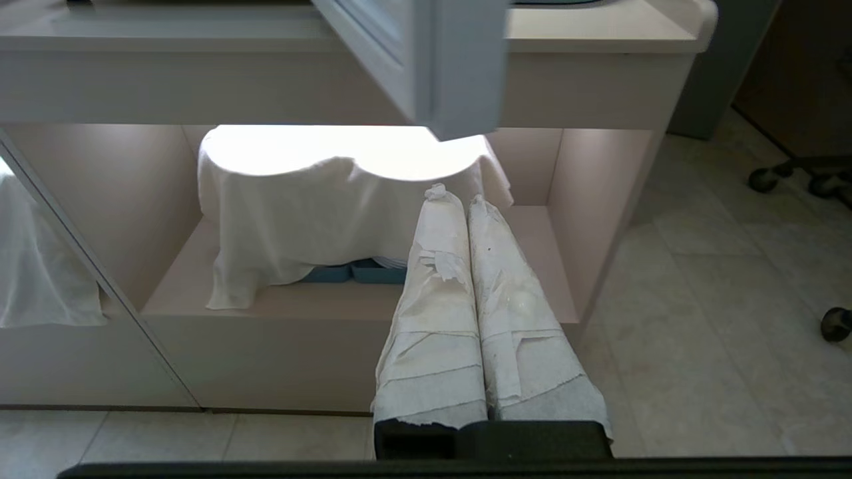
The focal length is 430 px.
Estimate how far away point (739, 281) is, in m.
1.40
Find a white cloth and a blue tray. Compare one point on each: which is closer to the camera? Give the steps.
White cloth: at (311, 188), depth ≈ 75.2 cm
Blue tray: at (327, 273), depth ≈ 86.5 cm
Depths: 75.2 < 86.5
Closer to the camera: white cloth
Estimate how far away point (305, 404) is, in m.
1.05
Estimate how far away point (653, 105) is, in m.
0.52
